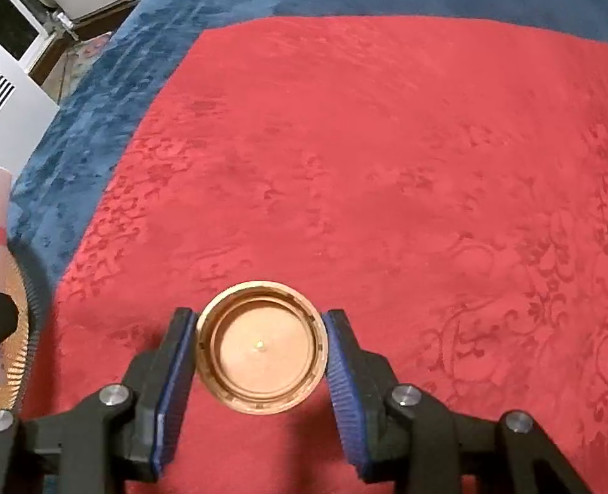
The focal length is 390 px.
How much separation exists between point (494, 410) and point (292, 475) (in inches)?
4.58

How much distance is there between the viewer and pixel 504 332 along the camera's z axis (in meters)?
0.201

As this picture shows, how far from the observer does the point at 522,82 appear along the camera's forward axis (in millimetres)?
264

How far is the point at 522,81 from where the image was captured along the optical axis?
0.264 meters

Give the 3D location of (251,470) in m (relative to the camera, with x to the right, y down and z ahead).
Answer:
(-0.026, 0.127, 0.194)

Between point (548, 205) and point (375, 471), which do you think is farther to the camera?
point (548, 205)

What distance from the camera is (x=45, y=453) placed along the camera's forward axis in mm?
58

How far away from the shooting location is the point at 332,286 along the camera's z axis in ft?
0.775

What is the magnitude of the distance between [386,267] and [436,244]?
0.035 m

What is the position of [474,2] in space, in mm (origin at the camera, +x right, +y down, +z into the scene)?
(185, -244, 315)

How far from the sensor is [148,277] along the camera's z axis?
25.8 cm

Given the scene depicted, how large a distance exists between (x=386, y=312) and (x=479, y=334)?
5.7cm

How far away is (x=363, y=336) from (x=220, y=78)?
0.854 feet

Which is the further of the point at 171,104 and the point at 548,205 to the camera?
the point at 171,104

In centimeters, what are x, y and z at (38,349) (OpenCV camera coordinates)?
(-20.5, 8.4, 24.7)

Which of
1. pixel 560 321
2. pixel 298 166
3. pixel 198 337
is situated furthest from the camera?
pixel 298 166

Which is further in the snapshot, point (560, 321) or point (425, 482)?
point (560, 321)

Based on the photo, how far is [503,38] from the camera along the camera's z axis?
0.939ft

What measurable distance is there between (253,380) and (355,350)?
0.033 meters

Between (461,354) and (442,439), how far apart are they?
0.150 m

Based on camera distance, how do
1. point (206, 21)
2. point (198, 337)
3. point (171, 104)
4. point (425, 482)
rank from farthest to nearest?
1. point (206, 21)
2. point (171, 104)
3. point (198, 337)
4. point (425, 482)

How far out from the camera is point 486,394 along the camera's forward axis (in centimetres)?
18.9

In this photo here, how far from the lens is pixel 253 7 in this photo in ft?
1.252
